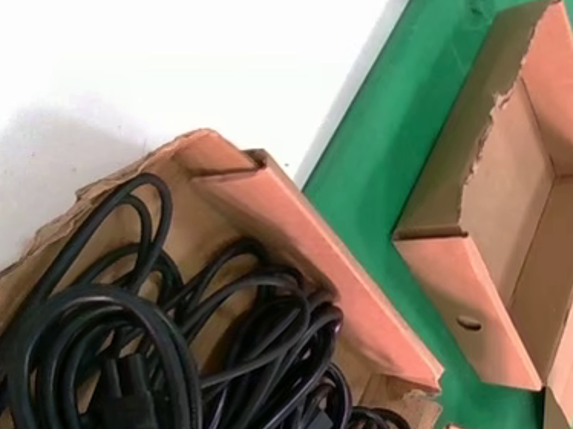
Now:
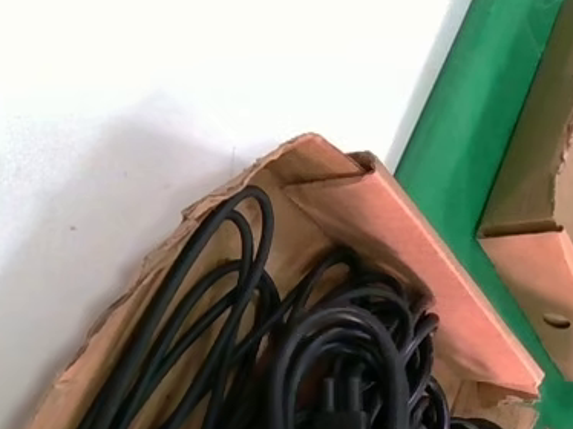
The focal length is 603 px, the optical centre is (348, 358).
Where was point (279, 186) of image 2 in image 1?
[186, 177]
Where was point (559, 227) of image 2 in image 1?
[465, 233]
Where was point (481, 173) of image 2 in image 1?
[399, 180]
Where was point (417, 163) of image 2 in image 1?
[332, 165]
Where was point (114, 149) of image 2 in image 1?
[21, 132]
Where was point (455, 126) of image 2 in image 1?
[373, 134]
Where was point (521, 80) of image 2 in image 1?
[445, 96]
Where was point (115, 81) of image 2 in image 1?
[25, 69]
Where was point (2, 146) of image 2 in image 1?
out of view
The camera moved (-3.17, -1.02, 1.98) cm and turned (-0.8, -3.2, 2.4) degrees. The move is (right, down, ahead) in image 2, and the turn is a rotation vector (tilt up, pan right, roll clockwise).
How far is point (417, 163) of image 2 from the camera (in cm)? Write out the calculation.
Match in image 1: (332, 165)
Lens distortion: small
Corrected for the turn = (332, 165) rotated by (0.8, 3.2, -2.4) degrees = (357, 156)
Disparity in x = 357 - 417 = -60 px
Pixels from centre = 357 - 348 = 9 px
Depth = (focal length * move right - pixels from centre * move ahead) / disparity = (603 * (-3.17) - 9 * 1.98) / (-60) = (-1911.51 - 17.82) / (-60) = -1929.33 / (-60) = 32.2 cm
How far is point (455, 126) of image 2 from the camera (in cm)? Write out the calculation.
Match in image 1: (373, 134)
Lens distortion: small
Corrected for the turn = (373, 134) rotated by (0.8, 3.2, -2.4) degrees = (397, 122)
Disparity in x = 397 - 455 = -58 px
Pixels from centre = 397 - 348 = 49 px
Depth = (focal length * move right - pixels from centre * move ahead) / disparity = (603 * (-3.17) - 49 * 1.98) / (-58) = (-1911.51 - 97.02) / (-58) = -2008.53 / (-58) = 34.6 cm
